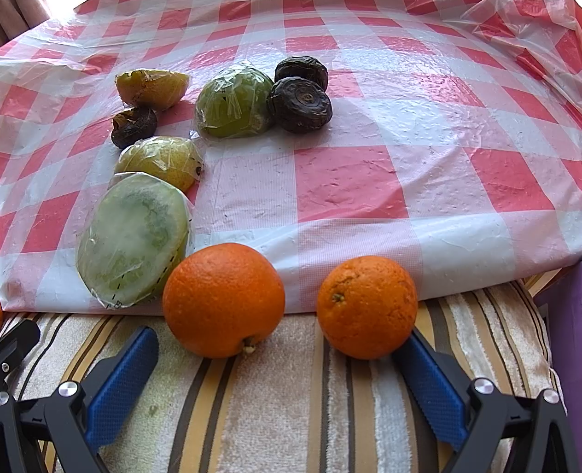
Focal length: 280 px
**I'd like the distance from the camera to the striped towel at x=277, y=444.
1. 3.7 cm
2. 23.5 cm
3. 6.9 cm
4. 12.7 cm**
3

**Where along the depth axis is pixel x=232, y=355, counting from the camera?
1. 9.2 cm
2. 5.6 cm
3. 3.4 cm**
1

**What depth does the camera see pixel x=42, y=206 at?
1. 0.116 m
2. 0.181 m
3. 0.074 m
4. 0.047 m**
2

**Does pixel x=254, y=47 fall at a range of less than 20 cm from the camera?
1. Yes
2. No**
2

